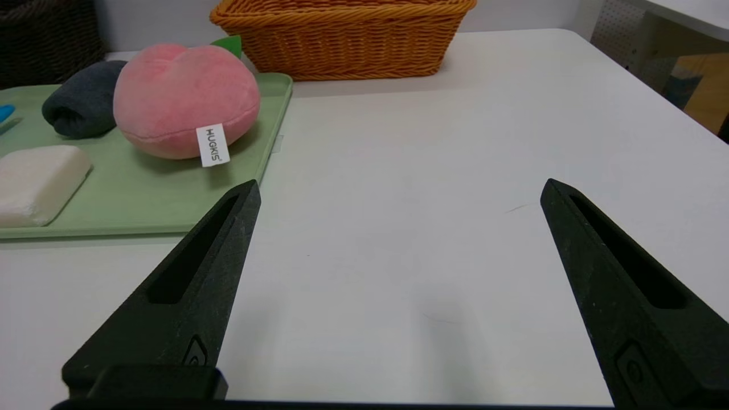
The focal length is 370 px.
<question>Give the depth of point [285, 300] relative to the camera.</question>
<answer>223 millimetres</answer>
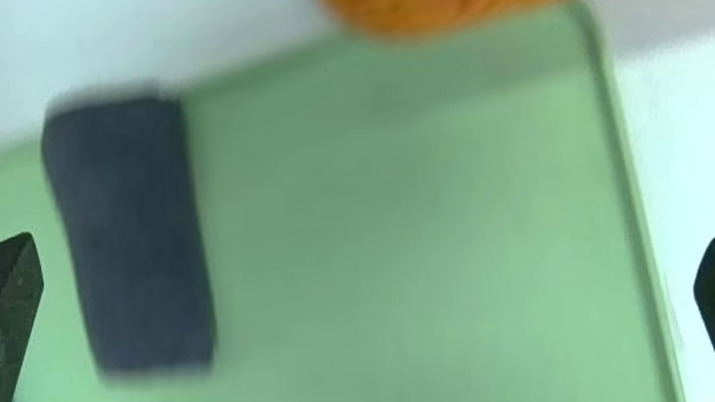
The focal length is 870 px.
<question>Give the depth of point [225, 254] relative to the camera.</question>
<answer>394 millimetres</answer>
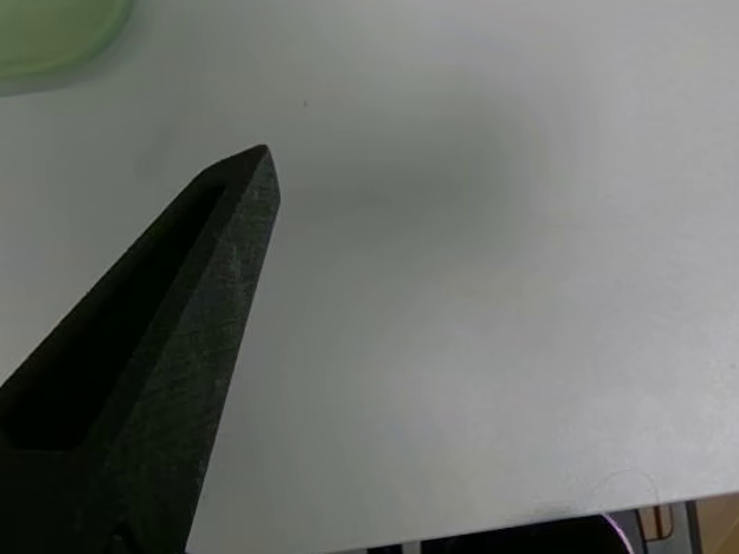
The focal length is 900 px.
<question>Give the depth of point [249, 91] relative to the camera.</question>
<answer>310 millimetres</answer>
